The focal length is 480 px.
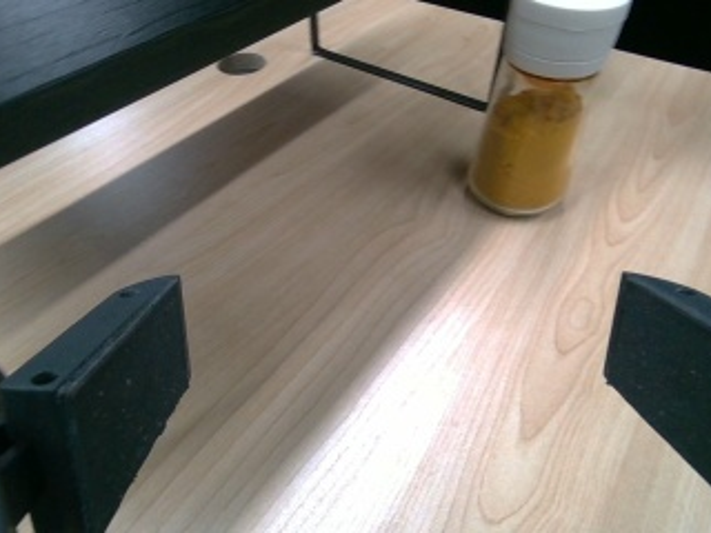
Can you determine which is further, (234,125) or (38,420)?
(234,125)

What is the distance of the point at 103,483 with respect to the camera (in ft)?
0.223

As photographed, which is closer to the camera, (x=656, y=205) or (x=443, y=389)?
(x=443, y=389)

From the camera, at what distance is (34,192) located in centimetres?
48.0

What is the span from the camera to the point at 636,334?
93mm

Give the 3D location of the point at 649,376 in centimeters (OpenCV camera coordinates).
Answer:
(5.5, 2.1, 9.1)

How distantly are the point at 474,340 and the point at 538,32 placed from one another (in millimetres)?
238

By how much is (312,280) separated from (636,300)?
326 mm

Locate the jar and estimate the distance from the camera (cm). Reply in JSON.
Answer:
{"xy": [534, 123], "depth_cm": 40.3}

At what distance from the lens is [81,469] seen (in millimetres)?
63

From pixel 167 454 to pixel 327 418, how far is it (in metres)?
0.103

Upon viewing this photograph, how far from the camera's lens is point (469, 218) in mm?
463

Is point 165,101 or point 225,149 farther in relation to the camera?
point 165,101

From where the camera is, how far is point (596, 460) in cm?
30.4

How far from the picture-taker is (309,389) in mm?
334

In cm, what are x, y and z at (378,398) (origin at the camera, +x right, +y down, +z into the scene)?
(1.6, 9.1, 33.1)

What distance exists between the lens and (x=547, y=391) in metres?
0.337

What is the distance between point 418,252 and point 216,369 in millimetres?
199
